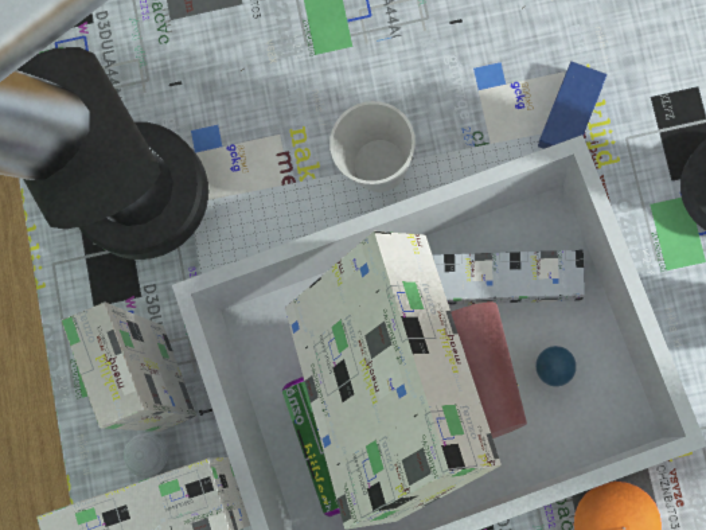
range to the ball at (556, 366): 1010 millimeters
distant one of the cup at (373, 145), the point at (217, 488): the cup at (373, 145)
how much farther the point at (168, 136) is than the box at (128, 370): 181 millimeters
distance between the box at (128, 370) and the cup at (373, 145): 355 millimeters
